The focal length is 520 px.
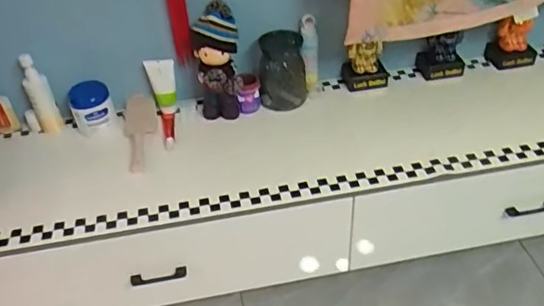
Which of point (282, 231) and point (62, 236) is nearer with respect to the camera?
point (62, 236)

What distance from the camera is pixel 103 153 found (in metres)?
1.170

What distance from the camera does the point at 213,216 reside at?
1.005 meters

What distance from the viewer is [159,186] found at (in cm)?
111.6

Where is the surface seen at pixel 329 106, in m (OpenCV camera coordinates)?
(0.144, -0.118, 1.302)

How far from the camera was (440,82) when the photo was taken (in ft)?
4.339

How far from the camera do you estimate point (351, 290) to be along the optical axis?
1.322 m

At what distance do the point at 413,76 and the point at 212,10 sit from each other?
55.3cm

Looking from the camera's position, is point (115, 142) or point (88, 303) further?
point (115, 142)

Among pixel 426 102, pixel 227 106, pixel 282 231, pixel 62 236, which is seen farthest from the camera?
pixel 426 102

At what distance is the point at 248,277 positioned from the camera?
1130 millimetres

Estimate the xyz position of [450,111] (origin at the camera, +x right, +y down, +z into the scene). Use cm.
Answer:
(45.1, -10.4, 130.8)

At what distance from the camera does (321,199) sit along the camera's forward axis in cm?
103.0

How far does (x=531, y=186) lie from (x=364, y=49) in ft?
1.581

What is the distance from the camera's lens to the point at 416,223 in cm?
113.2

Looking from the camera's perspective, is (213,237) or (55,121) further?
(55,121)

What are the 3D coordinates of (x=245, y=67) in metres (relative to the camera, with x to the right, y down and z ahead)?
(-0.062, -0.205, 1.241)

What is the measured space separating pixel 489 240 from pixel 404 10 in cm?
58.3

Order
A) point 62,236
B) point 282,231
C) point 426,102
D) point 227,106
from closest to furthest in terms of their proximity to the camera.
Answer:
point 62,236 → point 282,231 → point 227,106 → point 426,102

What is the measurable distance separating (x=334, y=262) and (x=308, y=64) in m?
0.469

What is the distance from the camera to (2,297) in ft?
3.323

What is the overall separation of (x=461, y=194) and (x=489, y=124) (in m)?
0.273

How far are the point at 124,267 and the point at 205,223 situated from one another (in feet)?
0.611
